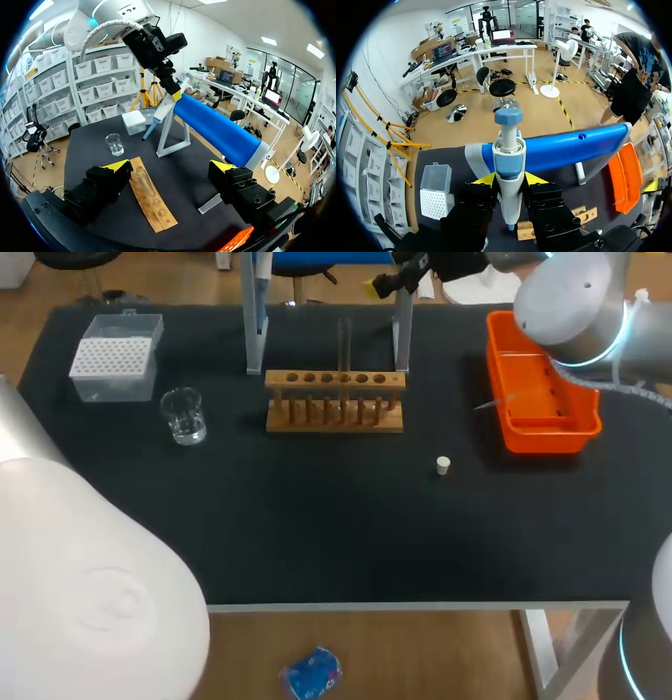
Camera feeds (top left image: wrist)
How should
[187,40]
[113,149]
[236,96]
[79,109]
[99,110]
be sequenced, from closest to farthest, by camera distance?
[113,149] → [79,109] → [99,110] → [187,40] → [236,96]

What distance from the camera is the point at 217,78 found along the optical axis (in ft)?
6.249

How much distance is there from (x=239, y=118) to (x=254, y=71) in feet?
15.274

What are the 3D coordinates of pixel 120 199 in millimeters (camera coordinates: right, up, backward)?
(-167, -260, -278)

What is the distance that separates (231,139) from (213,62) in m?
3.168

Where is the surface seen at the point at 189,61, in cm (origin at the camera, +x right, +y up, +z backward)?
(52.2, 162.2, -261.4)

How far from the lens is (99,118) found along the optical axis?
1696 mm

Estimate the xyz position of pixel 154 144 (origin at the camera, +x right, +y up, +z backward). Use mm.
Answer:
(-75, -103, -507)

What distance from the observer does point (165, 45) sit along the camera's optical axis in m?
0.169

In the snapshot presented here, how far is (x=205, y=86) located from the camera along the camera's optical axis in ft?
9.637

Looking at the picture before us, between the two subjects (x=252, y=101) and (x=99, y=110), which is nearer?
(x=252, y=101)

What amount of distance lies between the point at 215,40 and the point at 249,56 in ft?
8.793

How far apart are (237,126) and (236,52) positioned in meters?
4.986

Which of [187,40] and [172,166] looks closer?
[172,166]

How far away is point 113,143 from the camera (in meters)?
0.387

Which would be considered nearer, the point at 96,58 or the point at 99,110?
the point at 96,58

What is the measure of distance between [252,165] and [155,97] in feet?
6.881

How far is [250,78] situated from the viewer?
2.816 m

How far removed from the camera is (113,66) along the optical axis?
4.847ft

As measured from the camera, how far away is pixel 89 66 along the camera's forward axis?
1164 millimetres

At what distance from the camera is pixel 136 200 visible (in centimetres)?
28.5

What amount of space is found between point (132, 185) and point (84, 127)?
55.0cm

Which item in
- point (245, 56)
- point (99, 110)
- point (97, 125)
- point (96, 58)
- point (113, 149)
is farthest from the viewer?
point (245, 56)
